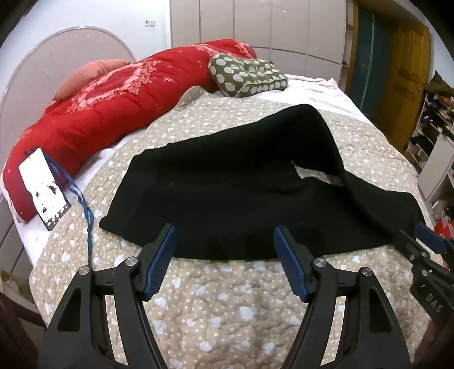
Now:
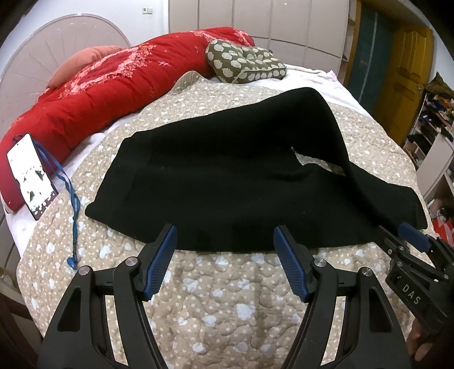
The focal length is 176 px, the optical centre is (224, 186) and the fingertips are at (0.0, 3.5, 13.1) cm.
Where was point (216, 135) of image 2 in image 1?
[218, 154]
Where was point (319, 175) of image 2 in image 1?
[318, 187]
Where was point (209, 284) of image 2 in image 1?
[215, 289]
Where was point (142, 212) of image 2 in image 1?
[153, 225]
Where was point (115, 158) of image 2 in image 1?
[126, 174]
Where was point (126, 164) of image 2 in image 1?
[137, 181]
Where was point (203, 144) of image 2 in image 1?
[207, 162]
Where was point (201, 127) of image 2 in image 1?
[206, 145]
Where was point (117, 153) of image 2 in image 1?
[128, 170]
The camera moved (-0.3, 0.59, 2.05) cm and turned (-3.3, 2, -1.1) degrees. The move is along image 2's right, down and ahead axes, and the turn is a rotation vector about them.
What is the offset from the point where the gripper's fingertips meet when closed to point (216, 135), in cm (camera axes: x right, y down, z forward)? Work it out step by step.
Match in image 1: (218, 154)
Lens distortion: small
With the camera's turn undone = (218, 154) rotated by (3.3, -2, 1.1) degrees = (212, 143)
Shift in y = 143 - 135 = 8 px, too small to triangulate
Depth by eye ≈ 23.3 cm
Right of the camera ≈ -1.1 cm
Down from the camera ≈ -6.9 cm
From the fingertips = (right, down, depth) - fingertips = (-1.1, -6.9, 23.3) - (0.0, 3.5, 13.1) = (-1.1, -10.4, 10.2) cm
Would closing now pinch that exact spot? no
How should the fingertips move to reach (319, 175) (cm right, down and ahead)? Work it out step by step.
Match in image 1: (318, 187)
Lens distortion: too large to triangulate
Depth by eye ≈ 21.1 cm
Right of the camera ≈ 12.8 cm
Down from the camera ≈ -1.5 cm
From the fingertips = (right, down, depth) - fingertips = (12.8, -1.5, 21.1) - (0.0, 3.5, 13.1) = (12.8, -5.0, 8.0) cm
Would closing now pinch that exact spot? no
